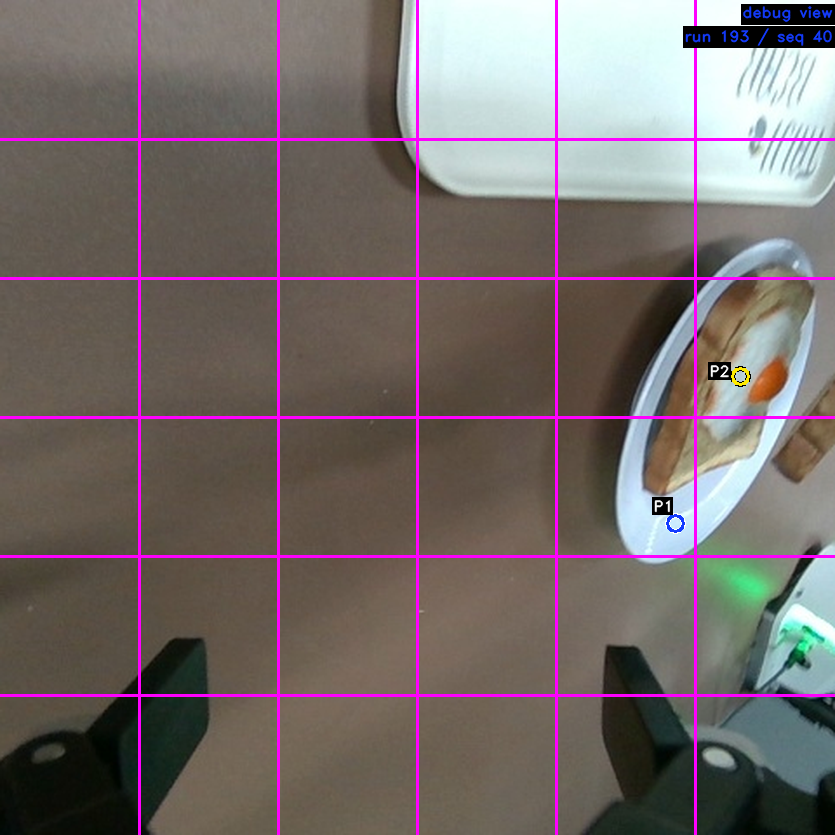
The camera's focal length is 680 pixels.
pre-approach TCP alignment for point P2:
right: 18.0 centimeters / up: 7.0 centimeters
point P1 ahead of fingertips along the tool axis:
29.2 centimeters
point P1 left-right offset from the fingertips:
right: 16.4 centimeters
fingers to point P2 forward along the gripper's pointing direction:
23.5 centimeters
